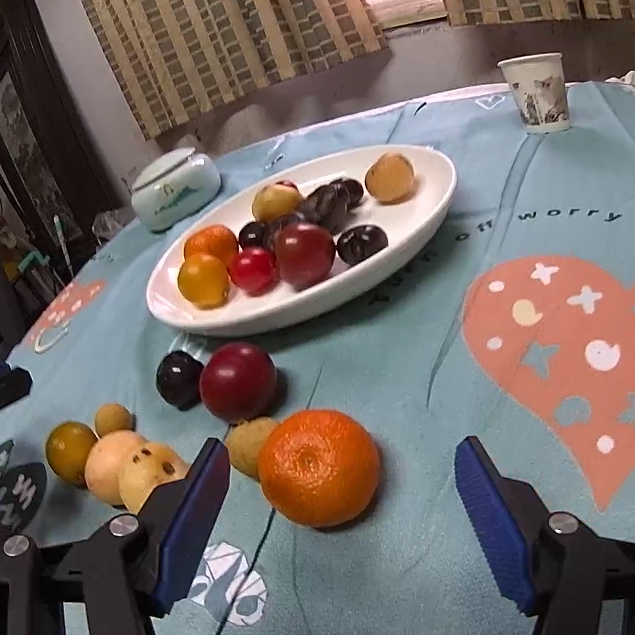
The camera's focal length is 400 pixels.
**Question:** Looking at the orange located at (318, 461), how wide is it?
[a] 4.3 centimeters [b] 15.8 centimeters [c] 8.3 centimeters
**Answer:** a

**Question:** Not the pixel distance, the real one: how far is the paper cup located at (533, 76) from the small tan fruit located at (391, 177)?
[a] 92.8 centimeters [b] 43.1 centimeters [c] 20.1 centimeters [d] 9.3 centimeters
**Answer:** c

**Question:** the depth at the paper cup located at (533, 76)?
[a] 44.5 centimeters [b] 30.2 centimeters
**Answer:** b

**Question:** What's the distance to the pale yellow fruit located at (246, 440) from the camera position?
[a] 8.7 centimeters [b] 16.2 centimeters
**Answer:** b

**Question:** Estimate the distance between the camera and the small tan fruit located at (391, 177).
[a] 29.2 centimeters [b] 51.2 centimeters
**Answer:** a

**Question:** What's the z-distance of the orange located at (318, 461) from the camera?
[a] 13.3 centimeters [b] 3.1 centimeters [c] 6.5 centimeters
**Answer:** a

